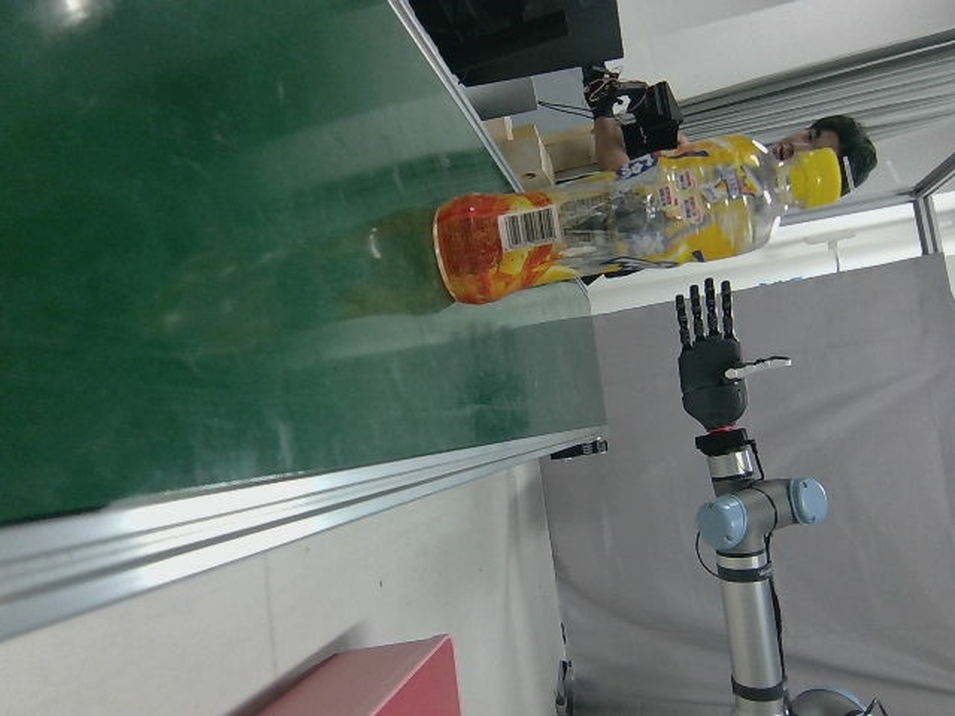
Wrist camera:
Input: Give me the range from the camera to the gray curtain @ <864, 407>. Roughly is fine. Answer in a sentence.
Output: The distance from the camera to the gray curtain @ <864, 407> is 1.47 m.
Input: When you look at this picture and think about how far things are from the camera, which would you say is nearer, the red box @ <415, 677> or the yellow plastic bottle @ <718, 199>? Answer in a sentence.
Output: Between the red box @ <415, 677> and the yellow plastic bottle @ <718, 199>, the one more in the foreground is the yellow plastic bottle.
